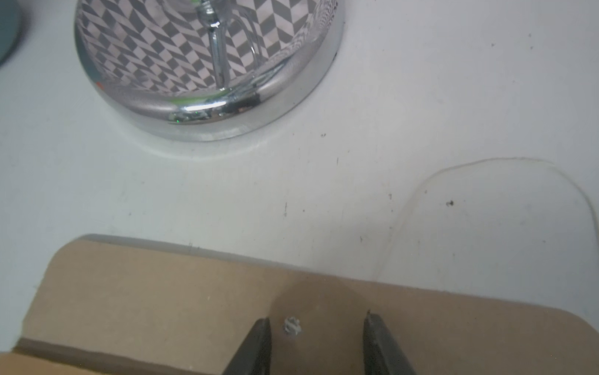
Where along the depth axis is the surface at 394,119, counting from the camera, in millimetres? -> 131 millimetres
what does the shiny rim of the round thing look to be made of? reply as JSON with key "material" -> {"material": "chrome-like metal or shiny plastic"}
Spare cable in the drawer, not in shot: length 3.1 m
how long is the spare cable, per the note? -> 3.1 m
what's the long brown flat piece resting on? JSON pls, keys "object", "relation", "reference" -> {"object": "long brown flat piece", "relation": "on", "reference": "white surface"}
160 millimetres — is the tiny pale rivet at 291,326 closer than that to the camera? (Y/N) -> Y
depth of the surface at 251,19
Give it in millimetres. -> 133 millimetres
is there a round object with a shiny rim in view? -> Yes, at the top
